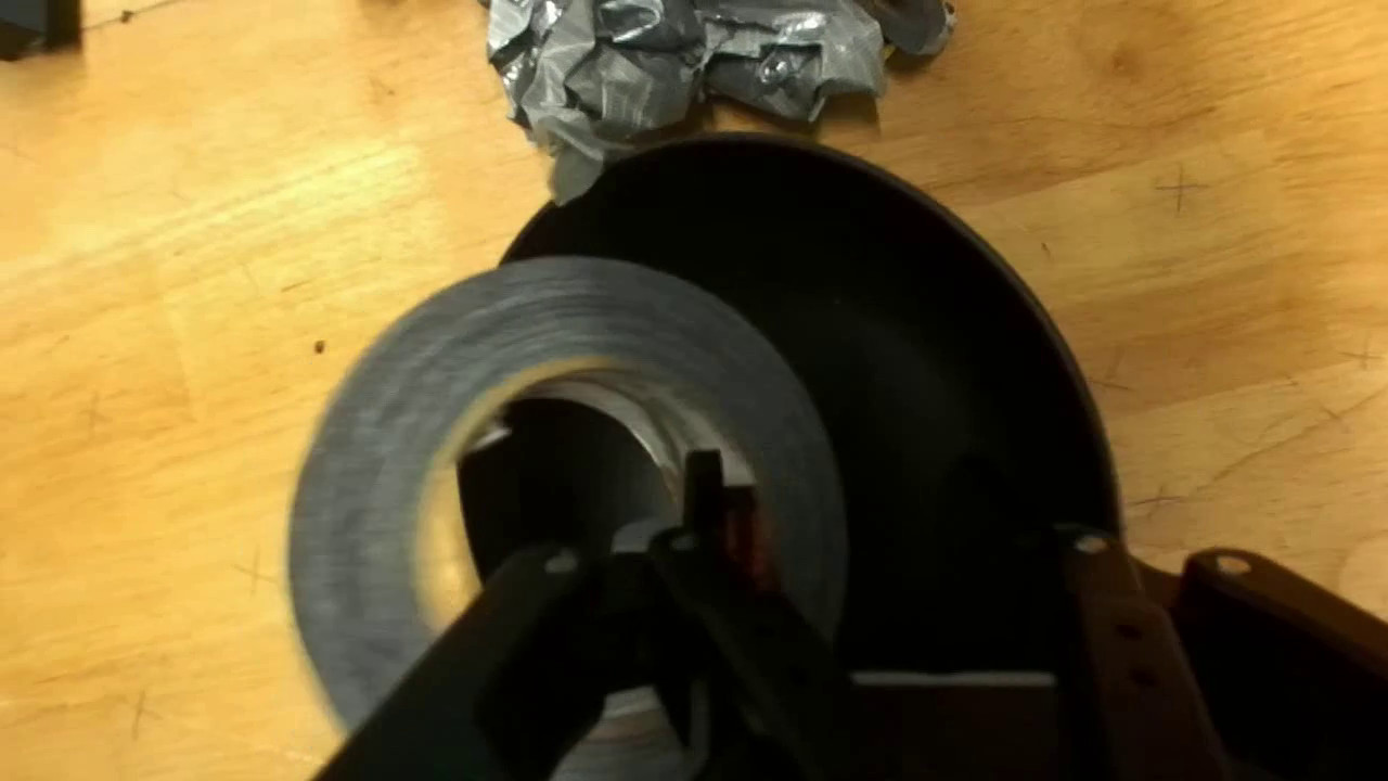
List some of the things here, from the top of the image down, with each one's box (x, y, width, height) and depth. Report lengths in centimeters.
- crumpled silver tape: [487, 0, 398, 203]; 21.1 cm
- black plastic part: [505, 135, 614, 535]; 24.8 cm

